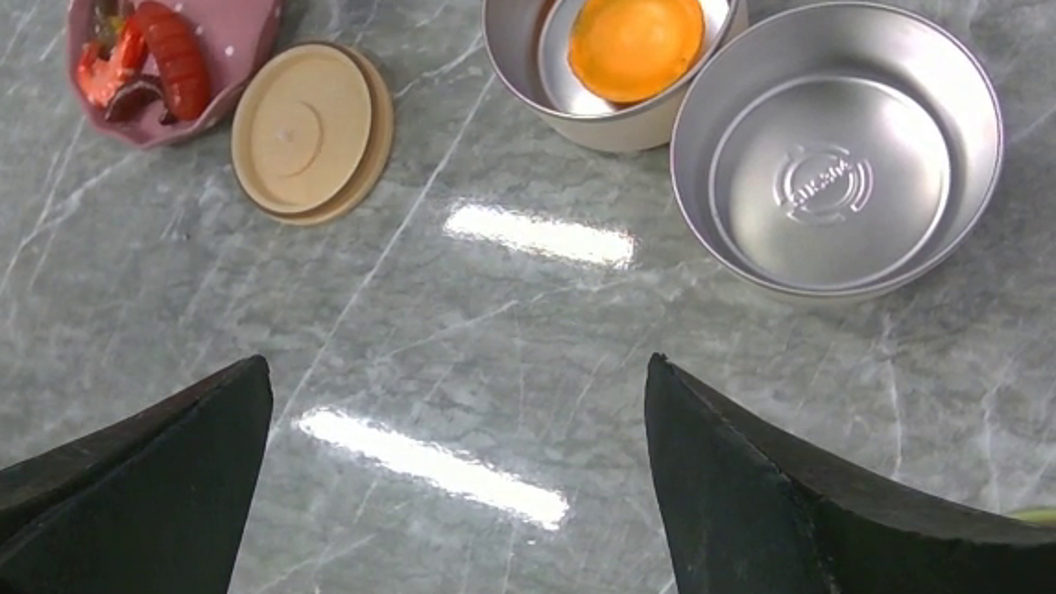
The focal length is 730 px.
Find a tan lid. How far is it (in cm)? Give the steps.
Position in the image: (307, 113)
Edge pixels: (303, 45), (303, 211)
Apparent span = 211 − 45 = 166 px
Physical span ≈ 10.4 cm
Distance from the camera = focal length × physical span ÷ apparent span = 730 × 10.4 ÷ 166 = 45.7 cm
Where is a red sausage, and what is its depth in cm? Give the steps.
Position in the image: (167, 35)
Edge pixels: (156, 65), (200, 48)
Apparent span = √((200 − 156)² + (65 − 48)²) = 47 px
Physical span ≈ 2.9 cm
Distance from the camera = focal length × physical span ÷ apparent span = 730 × 2.9 ÷ 47 = 45.0 cm
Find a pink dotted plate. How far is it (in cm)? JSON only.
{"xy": [233, 13], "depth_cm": 48.1}
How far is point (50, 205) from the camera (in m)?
0.556
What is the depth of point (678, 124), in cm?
29.8
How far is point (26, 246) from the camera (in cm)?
56.4
